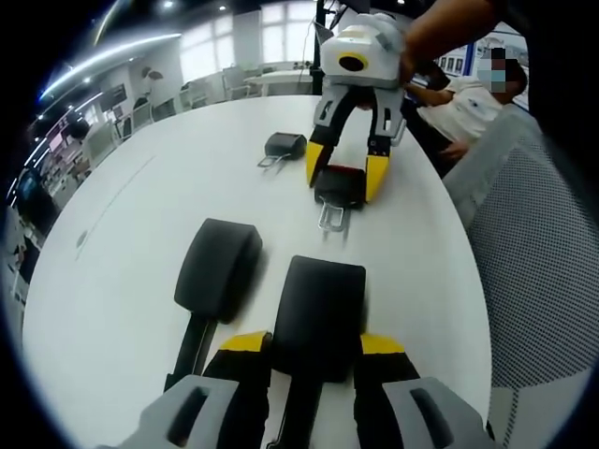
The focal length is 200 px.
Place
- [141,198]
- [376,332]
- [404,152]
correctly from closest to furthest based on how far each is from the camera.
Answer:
[376,332], [141,198], [404,152]

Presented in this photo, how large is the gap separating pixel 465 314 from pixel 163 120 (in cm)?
113.4

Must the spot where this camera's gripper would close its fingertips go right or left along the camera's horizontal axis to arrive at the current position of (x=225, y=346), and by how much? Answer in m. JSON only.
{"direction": "left", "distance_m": 0.045}

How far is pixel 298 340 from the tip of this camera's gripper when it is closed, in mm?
24

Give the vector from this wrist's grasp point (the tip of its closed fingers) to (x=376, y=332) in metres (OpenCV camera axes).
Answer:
(0.044, 0.006, 0.007)

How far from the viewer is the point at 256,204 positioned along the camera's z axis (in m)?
0.201

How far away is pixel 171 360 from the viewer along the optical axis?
102 mm

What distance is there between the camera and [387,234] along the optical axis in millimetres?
175

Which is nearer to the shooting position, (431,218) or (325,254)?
(325,254)

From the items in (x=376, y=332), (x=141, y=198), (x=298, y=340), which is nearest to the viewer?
(x=298, y=340)

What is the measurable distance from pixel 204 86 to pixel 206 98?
0.984 ft

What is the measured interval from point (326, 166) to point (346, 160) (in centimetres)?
7.4

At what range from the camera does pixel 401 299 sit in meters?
0.136

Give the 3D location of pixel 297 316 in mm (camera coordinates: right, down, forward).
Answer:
(-6, 41, 101)

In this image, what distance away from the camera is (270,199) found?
20.5 centimetres

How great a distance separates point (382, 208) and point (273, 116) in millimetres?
365

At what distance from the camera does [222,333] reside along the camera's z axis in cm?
12.1

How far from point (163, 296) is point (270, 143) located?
0.226 m

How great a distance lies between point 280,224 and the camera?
0.601ft

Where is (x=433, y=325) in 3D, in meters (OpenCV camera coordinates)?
(0.097, 0.066, 0.120)

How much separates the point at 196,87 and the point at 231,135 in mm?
4210

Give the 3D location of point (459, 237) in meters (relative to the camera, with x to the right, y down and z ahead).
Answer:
(0.168, -0.004, 0.173)

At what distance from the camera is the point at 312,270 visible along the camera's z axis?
4.54 inches

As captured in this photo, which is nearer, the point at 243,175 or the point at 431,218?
the point at 431,218

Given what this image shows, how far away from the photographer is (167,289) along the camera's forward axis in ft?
0.456

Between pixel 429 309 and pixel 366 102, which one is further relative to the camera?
pixel 366 102

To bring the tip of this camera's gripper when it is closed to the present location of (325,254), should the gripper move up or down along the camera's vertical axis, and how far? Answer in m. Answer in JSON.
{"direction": "up", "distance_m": 0.047}
